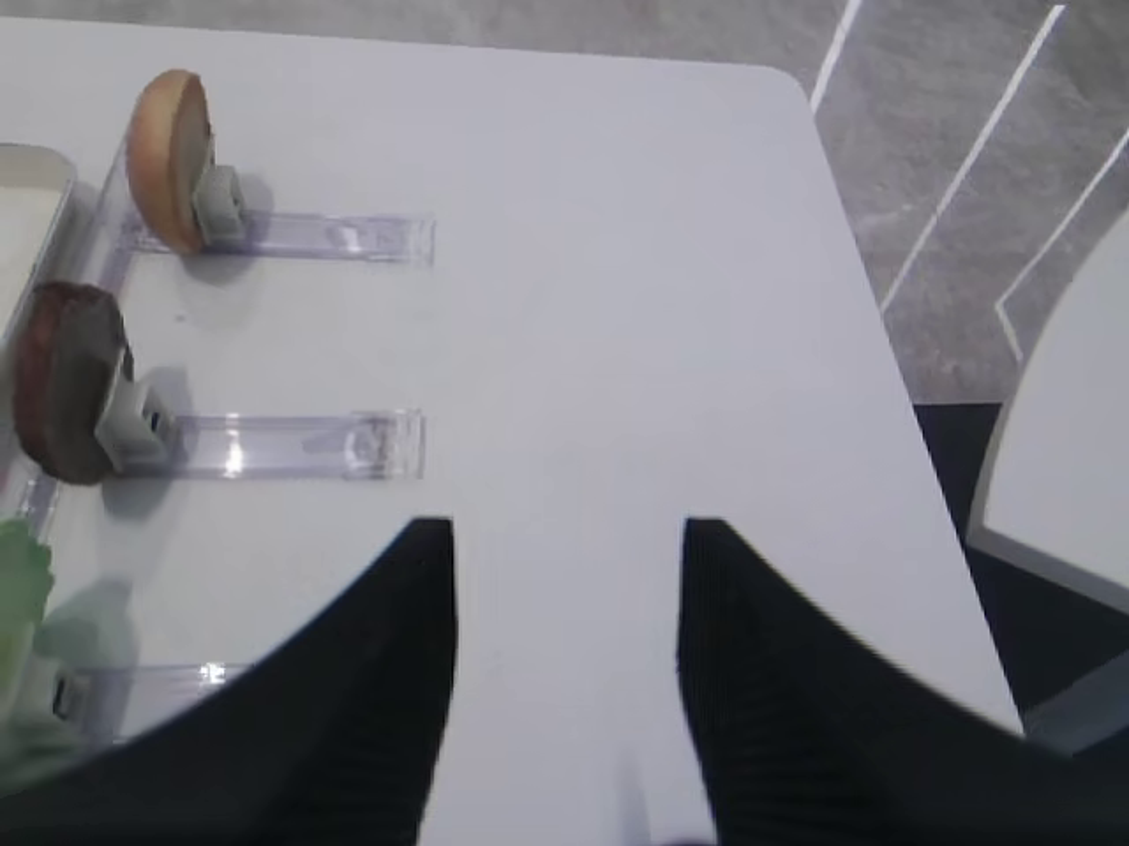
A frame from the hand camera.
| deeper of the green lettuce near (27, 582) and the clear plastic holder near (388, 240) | The clear plastic holder. |
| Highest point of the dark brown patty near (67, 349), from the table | 3.7 inches. |
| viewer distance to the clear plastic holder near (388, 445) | 17.2 inches. |
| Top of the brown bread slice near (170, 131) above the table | 3.7 inches. |
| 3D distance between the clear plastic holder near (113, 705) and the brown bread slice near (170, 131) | 10.4 inches. |
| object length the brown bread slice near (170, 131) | 3.4 inches. |
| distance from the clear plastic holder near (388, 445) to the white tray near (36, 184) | 11.0 inches. |
